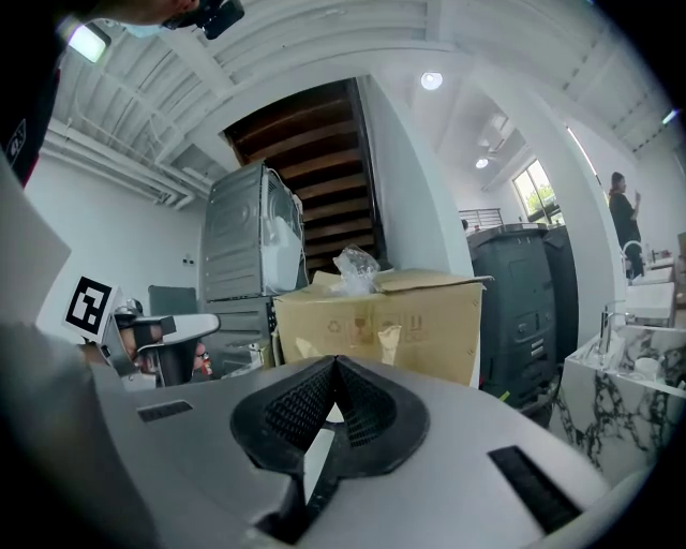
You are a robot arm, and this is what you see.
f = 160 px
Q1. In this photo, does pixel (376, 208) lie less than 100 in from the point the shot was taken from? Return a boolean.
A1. true

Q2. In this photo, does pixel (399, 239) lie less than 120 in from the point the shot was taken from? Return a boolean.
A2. true

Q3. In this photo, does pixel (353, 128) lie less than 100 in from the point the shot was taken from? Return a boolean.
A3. true

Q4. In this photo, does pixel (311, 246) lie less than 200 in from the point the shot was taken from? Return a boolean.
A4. true

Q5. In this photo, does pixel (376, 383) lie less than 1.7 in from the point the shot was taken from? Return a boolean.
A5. false

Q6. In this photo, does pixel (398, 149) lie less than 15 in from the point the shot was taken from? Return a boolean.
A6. false

